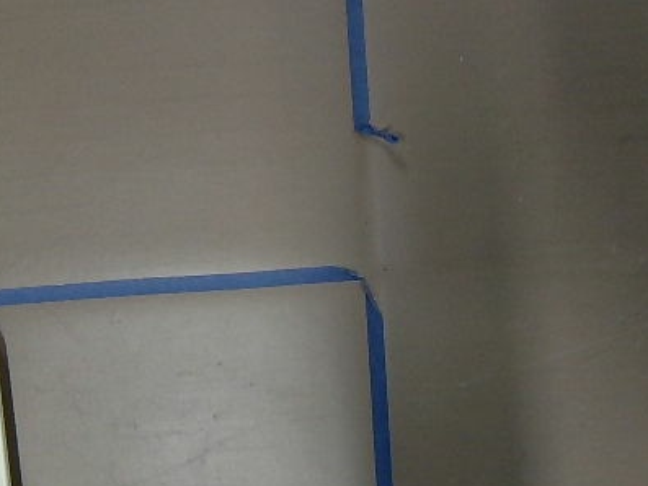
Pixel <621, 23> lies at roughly 0.451 m from the camera.
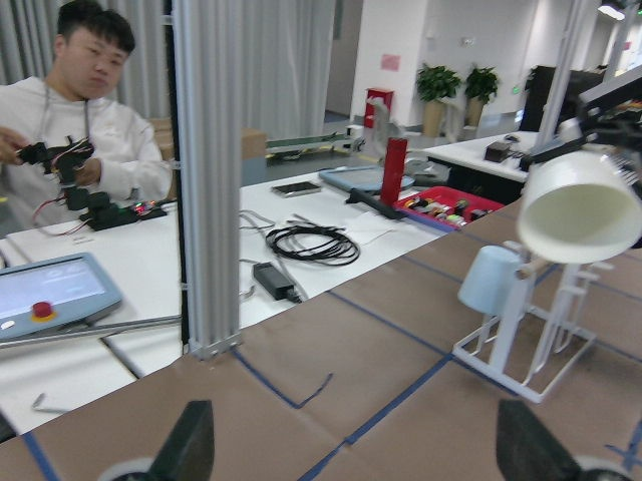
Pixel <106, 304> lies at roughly 0.731 m from the camera.
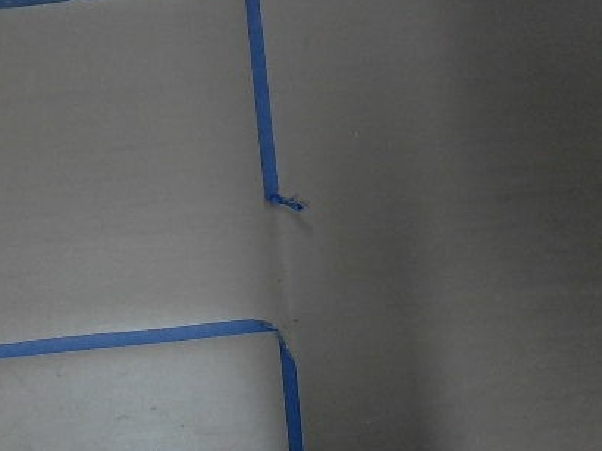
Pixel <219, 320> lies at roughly 0.466 m from the camera.
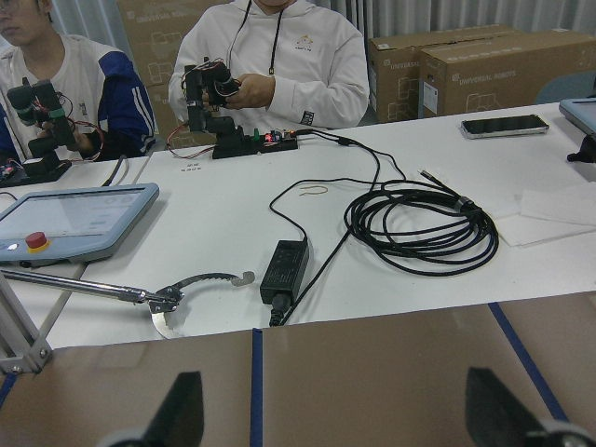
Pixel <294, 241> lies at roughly 0.637 m from the camera.
